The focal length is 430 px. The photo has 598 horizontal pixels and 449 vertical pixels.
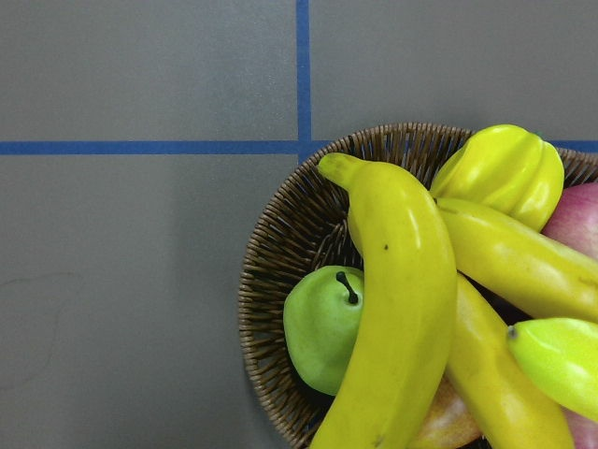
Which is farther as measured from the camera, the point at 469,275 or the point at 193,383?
the point at 193,383

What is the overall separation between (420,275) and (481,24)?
25.9 cm

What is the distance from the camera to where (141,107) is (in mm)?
318

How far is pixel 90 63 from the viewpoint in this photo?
321mm

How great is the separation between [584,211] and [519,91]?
0.446 ft

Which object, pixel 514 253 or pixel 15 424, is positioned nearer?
pixel 514 253

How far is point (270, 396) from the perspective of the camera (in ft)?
0.816

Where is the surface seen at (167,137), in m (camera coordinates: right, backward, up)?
(-0.096, -0.315, 0.062)

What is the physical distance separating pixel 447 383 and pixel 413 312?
75 mm

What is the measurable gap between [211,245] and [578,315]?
219 mm

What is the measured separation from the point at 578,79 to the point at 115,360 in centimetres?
40.5

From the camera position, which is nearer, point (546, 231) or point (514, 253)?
point (514, 253)

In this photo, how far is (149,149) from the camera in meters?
0.312

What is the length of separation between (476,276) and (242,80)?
21.7 centimetres

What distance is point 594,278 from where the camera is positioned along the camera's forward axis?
0.654 ft

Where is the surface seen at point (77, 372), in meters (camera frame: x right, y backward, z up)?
(-0.146, -0.283, -0.098)

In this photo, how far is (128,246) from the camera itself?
29.9cm

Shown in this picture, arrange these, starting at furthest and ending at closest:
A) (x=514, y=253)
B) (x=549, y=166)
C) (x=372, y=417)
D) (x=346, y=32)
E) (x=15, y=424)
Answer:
(x=346, y=32), (x=15, y=424), (x=549, y=166), (x=514, y=253), (x=372, y=417)

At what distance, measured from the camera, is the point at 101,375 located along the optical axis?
283 mm

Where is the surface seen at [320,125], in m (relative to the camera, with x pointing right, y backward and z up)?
(0.016, -0.323, 0.073)

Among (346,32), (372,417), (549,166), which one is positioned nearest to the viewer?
(372,417)

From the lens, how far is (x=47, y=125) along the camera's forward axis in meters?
0.311

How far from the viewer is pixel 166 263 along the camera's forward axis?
299 millimetres
